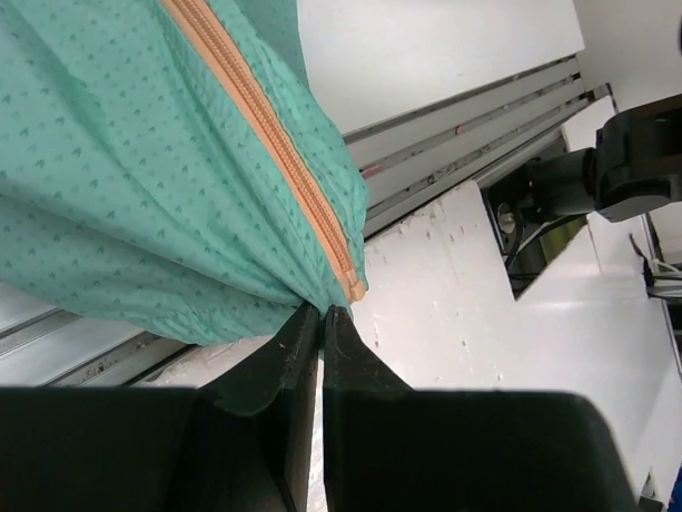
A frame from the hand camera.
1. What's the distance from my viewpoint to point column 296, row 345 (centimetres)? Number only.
10.2
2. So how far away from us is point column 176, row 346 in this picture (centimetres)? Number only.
21.9
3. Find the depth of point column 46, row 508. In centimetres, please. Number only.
2.8
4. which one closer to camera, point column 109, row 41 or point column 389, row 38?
point column 109, row 41
